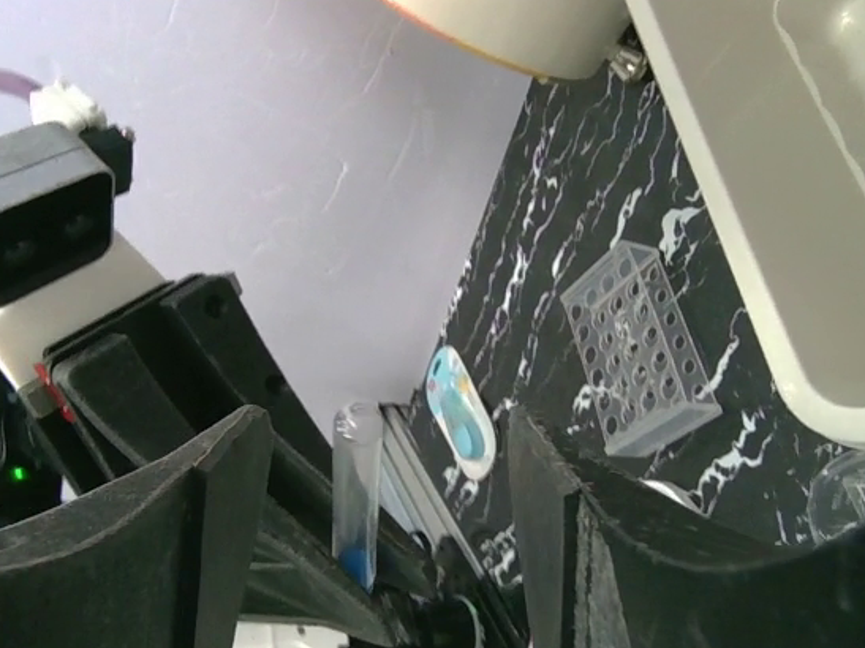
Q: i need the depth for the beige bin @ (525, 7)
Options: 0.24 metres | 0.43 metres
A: 0.43 metres
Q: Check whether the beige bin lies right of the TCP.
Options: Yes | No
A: Yes
